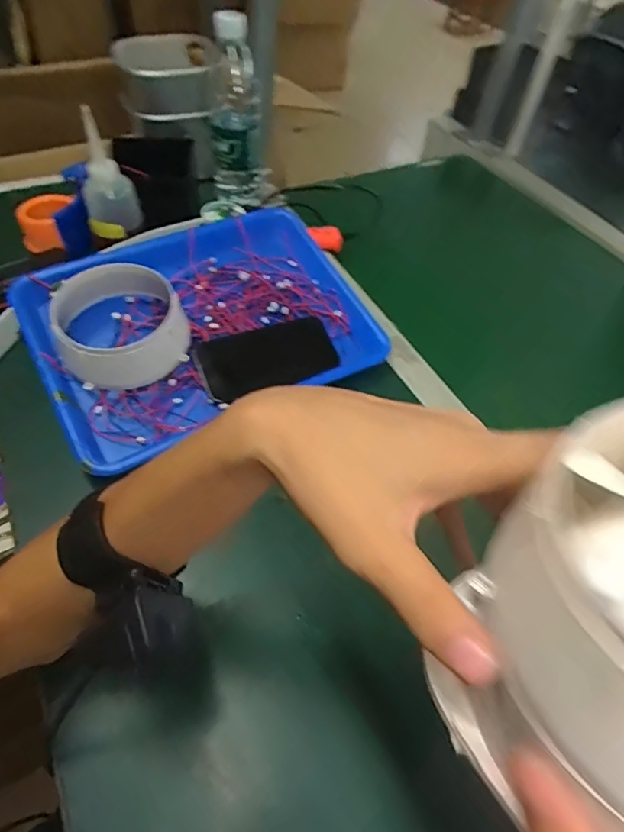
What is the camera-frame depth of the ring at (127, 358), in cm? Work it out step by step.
Edge pixels: (49, 326), (190, 326)
Physical span across the line of sight ≈ 13.8 cm
Span in the image = 190 - 49 = 141 px
Focal length ≈ 520 px
Depth = focal length × physical span / span in the image = 520 × 13.8 / 141 = 50.9 cm
